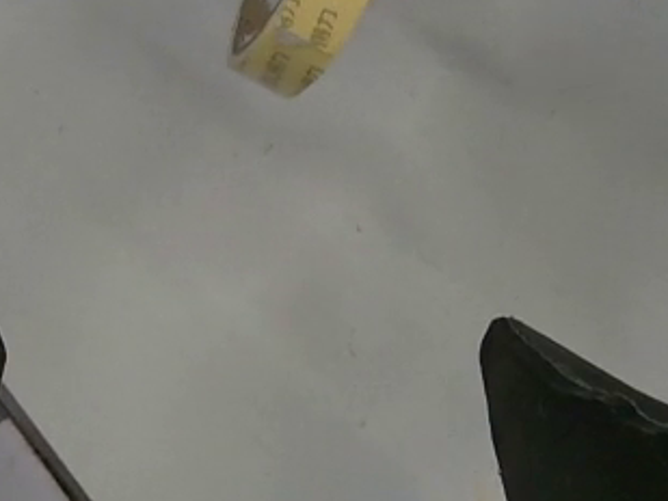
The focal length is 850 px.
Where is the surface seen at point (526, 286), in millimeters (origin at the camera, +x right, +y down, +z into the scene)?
(81, 15, 364)

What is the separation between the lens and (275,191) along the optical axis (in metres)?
0.422

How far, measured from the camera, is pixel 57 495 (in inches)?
17.62

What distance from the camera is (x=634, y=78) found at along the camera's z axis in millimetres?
359

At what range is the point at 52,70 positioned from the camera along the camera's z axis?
0.503 meters

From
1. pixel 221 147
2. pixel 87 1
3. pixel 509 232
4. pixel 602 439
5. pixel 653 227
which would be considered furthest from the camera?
pixel 87 1

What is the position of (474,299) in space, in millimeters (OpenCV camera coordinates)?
(60, 21, 372)

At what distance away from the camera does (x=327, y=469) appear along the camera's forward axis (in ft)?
1.269

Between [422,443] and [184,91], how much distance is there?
22.5 cm

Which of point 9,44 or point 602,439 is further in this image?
point 9,44

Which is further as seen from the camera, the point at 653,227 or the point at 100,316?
the point at 100,316

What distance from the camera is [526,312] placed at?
0.362 meters

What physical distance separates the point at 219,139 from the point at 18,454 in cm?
21.0

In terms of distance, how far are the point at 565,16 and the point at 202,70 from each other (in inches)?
7.46

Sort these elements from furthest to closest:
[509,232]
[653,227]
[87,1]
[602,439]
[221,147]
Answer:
[87,1] > [221,147] > [509,232] > [653,227] > [602,439]

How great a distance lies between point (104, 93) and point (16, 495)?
23.3 centimetres

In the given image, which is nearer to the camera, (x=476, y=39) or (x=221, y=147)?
(x=476, y=39)

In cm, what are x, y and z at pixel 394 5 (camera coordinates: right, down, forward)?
(2.9, -11.9, 41.2)

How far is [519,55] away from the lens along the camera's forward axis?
15.03 inches

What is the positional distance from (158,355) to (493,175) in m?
0.192

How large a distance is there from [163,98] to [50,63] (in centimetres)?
9.3

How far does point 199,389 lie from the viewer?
0.422 metres

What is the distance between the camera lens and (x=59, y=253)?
1.560 feet
